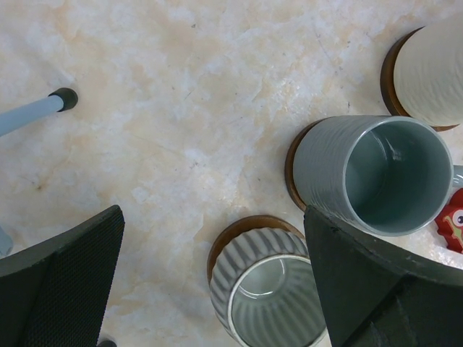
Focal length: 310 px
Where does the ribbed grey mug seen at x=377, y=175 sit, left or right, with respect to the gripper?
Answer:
right
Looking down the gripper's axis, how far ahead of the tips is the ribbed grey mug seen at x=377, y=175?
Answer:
119 mm
